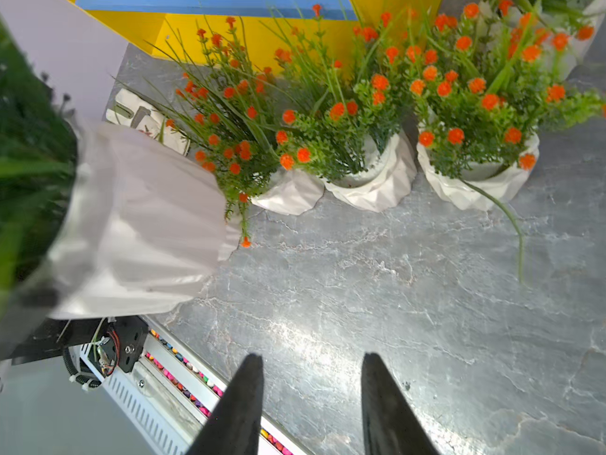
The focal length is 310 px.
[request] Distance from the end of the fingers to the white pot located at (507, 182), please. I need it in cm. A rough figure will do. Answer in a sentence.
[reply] Right now, the white pot located at (507, 182) is 21 centimeters from the gripper tips.
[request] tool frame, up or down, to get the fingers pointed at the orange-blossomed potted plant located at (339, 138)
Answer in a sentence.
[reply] To aim directly at the orange-blossomed potted plant located at (339, 138), the end effector must shift, in its own frame, up.
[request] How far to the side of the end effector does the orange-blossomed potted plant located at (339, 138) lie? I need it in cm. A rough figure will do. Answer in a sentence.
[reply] Measured left/right from the fingertips, the orange-blossomed potted plant located at (339, 138) sits 2 centimeters to the right.
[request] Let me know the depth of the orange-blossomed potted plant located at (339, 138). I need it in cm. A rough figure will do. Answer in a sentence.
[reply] Measured from the camera, the orange-blossomed potted plant located at (339, 138) is 22 centimeters away.
